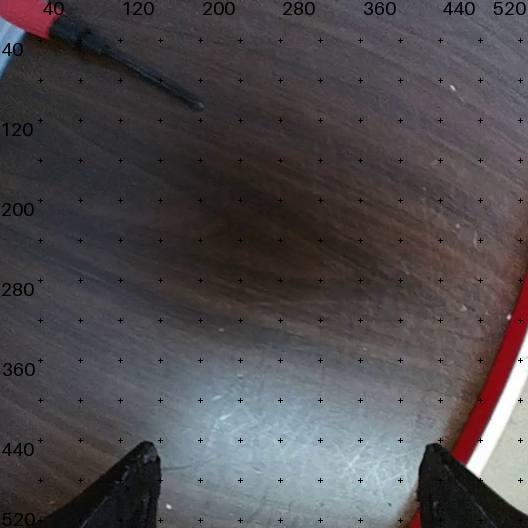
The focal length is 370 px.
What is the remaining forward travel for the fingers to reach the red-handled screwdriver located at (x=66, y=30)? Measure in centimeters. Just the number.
14.1
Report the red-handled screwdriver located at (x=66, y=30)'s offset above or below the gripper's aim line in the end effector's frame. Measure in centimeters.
15.3 up
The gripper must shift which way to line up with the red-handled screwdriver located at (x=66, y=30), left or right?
left
